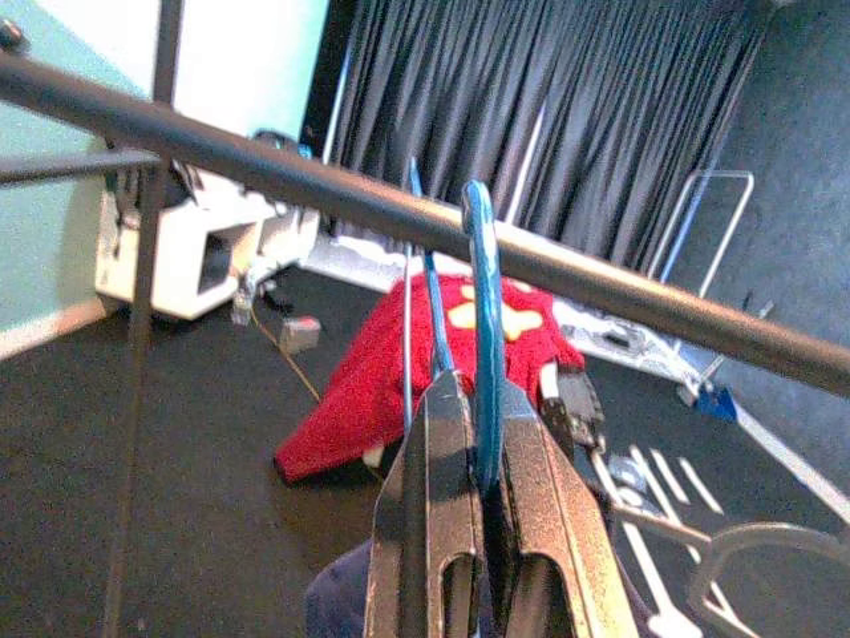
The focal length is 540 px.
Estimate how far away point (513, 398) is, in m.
0.089
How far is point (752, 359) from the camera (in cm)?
17.6
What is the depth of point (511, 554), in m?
0.066
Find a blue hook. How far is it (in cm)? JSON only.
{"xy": [488, 293], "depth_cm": 7.2}
